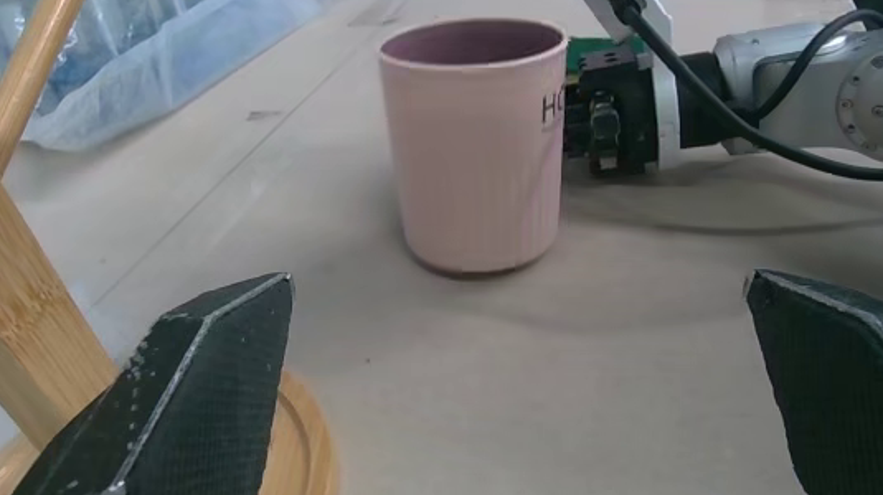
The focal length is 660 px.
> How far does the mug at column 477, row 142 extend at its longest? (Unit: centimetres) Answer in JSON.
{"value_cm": 11.6}
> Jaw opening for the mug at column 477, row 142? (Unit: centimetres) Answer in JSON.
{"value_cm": 7.2}
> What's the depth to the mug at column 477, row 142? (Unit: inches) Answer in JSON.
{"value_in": 10.4}
